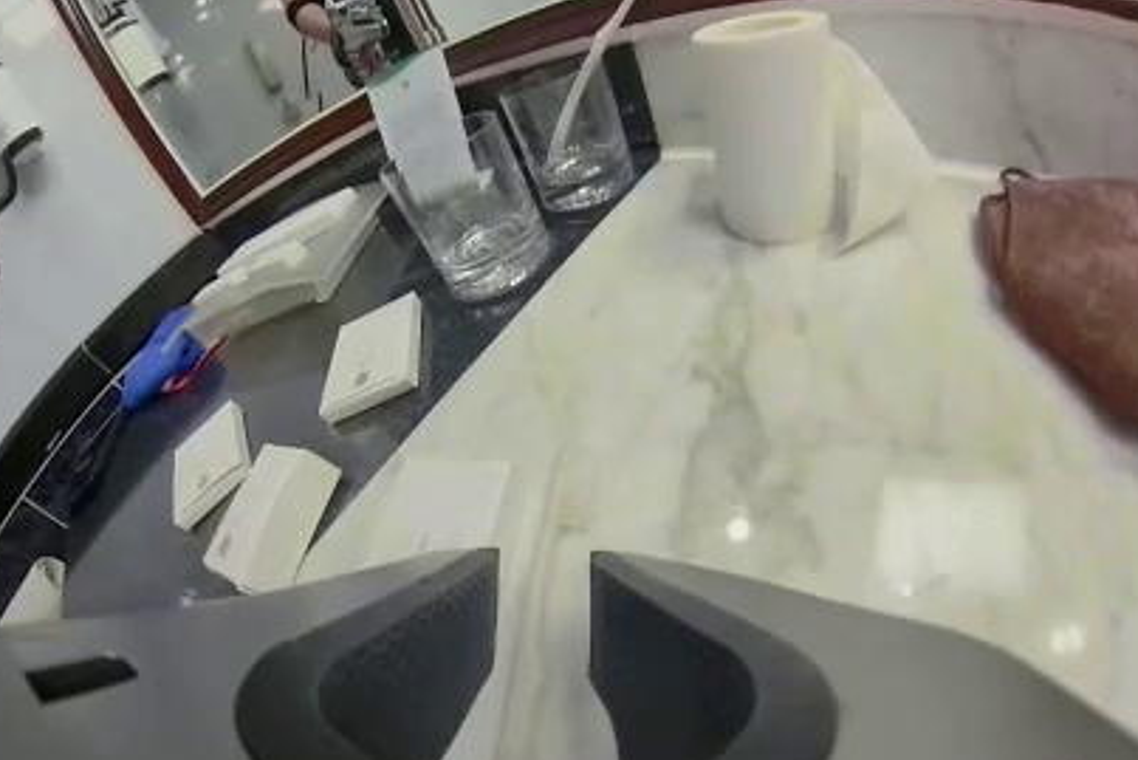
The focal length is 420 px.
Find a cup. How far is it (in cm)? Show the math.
Location: (484, 235)
Edge pixels: (421, 245), (523, 183)
Size in the image = √((523 - 421)² + (245 - 183)²) = 119 px
True size ≈ 7.2 cm
Depth = focal length × true size / size in the image = 420 × 7.2 / 119 = 25.4 cm
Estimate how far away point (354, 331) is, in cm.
27.5
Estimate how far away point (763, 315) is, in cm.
17.7
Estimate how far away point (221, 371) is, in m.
0.350
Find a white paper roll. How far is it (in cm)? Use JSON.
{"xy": [766, 66], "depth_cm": 14.8}
